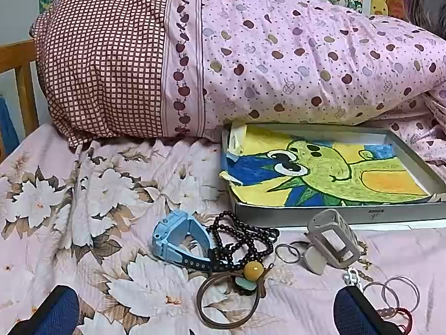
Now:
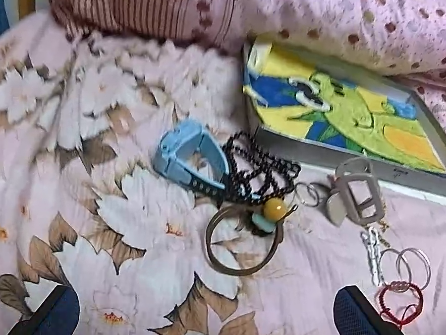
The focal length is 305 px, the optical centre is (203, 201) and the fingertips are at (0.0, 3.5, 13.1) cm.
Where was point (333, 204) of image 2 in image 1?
[310, 256]
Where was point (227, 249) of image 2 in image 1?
[217, 309]
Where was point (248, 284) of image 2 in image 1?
[236, 334]
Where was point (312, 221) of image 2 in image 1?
[293, 275]
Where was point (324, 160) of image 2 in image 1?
[302, 219]
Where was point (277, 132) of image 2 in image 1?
[254, 205]
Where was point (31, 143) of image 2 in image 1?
[51, 243]
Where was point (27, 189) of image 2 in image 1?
[52, 280]
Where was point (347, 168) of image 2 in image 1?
[316, 222]
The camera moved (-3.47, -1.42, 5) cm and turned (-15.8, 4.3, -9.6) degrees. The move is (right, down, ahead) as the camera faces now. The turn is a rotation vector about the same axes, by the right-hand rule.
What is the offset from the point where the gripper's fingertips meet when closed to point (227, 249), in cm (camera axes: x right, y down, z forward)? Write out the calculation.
Match in image 1: (217, 309)
Lens distortion: small
Corrected for the turn = (217, 309) rotated by (15.8, -4.3, 9.6) degrees = (184, 220)
Parallax in x = 184 - 227 = -43 px
Pixels from centre = 184 - 203 = -19 px
Depth = (focal length · move right - pixels from centre · move ahead) / parallax = (305 · (-3.47) - (-19) · 5) / (-43) = (-1058.35 - (-95)) / (-43) = -963.35 / (-43) = 22.4 cm
Right of the camera = (x - centre x) · depth / focal length = (227 - 203) · 22.4 / 305 = 1.8 cm
Down from the camera = (y - centre y) · depth / focal length = (249 - 201) · 22.4 / 305 = 3.5 cm
From the fingertips = (right, down, depth) - fingertips = (1.8, 3.5, 22.4) - (0.0, 3.5, 13.1) = (1.8, 0.0, 9.3) cm
If I closed now, would that point be between the fingertips? no
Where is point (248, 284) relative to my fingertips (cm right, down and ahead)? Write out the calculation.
Match in image 1: (236, 334)
Lens distortion: large, but it mostly cancels out here
Corrected for the turn = (236, 334) rotated by (15.8, -4.3, 9.6) degrees = (197, 244)
Parallax in x = 197 - 248 = -51 px
Pixels from centre = 197 - 203 = -6 px
Depth = (focal length · move right - pixels from centre · move ahead) / parallax = (305 · (-3.47) - (-6) · 5) / (-51) = (-1058.35 - (-30)) / (-51) = -1028.35 / (-51) = 20.2 cm
Right of the camera ≈ 3.1 cm
Down from the camera ≈ 5.6 cm
From the fingertips = (right, down, depth) - fingertips = (3.1, 5.6, 20.2) - (0.0, 3.5, 13.1) = (3.1, 2.1, 7.1) cm
If I closed now, would that point be between the fingertips? no
